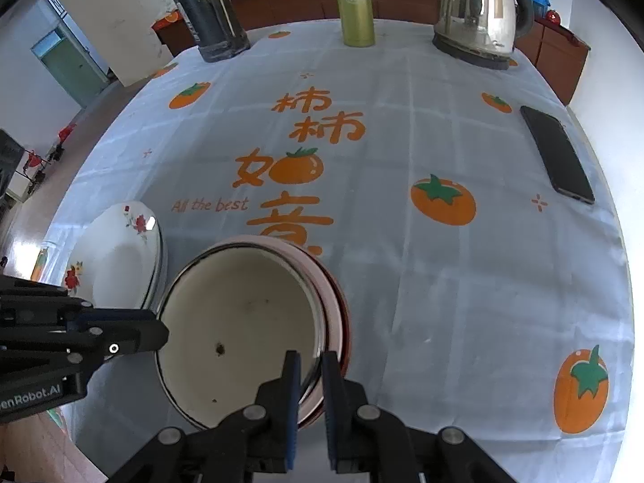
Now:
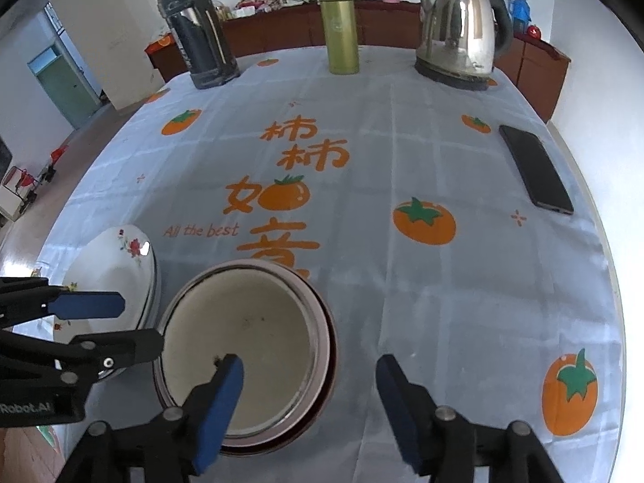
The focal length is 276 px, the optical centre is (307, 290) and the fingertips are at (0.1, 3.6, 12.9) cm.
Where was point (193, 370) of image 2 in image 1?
[192, 356]
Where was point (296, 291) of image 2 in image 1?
[300, 272]
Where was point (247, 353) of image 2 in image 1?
[250, 337]
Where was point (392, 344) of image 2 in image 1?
[406, 328]
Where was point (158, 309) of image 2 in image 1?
[163, 287]
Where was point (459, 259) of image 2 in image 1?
[478, 241]
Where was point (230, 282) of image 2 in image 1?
[228, 262]
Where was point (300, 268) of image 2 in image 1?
[311, 245]
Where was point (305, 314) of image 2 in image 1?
[309, 297]
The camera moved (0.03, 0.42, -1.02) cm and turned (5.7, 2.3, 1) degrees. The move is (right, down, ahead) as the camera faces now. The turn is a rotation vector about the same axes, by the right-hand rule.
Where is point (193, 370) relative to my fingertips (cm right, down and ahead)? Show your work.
Same point in image 1: (192, 356)
Lens distortion: too large to triangulate
Depth ≈ 18.2 cm
Right of the camera ≈ -8.3 cm
Down from the camera ≈ 5.8 cm
Offset = (right, down, depth) - fingertips = (-8.3, 5.8, 18.2) - (0.1, 3.6, 12.9) = (-8.4, 2.2, 5.3) cm
Between the fingers? no
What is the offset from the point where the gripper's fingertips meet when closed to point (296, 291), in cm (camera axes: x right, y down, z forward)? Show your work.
Same point in image 1: (300, 272)
Lens distortion: small
Without the rotation = (300, 272) rotated by (-5.7, -2.3, -1) degrees = (289, 300)
Disparity in y = 300 - 291 = 9 px, too small to triangulate
Depth ≈ 16.5 cm
Right of the camera = (x - centre x) · depth / focal length = (296 - 307) · 16.5 / 276 = -0.7 cm
Down from the camera = (y - centre y) · depth / focal length = (291 - 290) · 16.5 / 276 = 0.1 cm
Offset = (right, down, depth) - fingertips = (-0.7, 0.1, 16.5) - (0.1, 3.6, 12.9) = (-0.8, -3.5, 3.6) cm
Between the fingers? no
